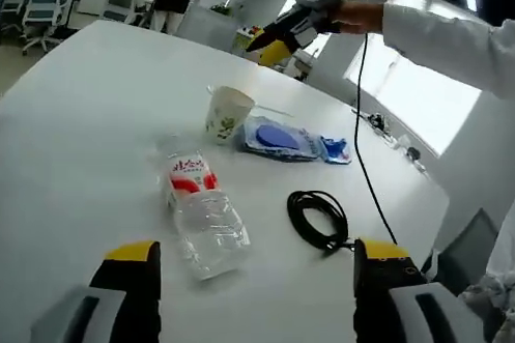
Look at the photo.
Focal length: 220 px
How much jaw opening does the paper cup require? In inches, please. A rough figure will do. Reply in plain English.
Best guess: 2 in.
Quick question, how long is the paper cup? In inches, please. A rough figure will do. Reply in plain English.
It's 4 in long.
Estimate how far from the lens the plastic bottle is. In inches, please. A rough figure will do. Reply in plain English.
7 in, roughly.
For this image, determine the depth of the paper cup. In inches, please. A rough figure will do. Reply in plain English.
13 in, roughly.
